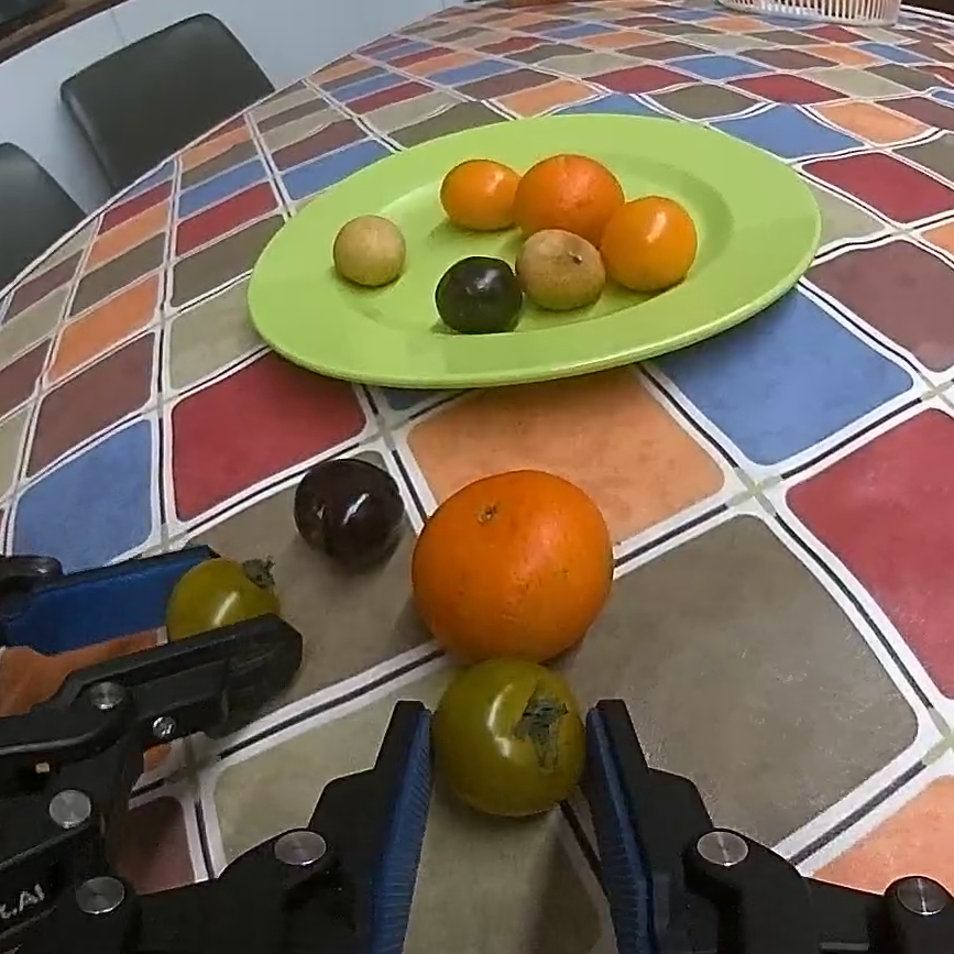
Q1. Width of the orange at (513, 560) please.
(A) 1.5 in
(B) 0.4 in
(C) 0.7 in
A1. A

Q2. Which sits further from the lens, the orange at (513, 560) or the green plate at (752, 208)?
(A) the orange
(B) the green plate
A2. B

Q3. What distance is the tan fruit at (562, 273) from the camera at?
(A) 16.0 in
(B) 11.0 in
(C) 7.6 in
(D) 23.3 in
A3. C

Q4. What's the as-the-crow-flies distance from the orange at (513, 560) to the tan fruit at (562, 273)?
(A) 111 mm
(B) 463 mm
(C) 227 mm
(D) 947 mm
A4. A

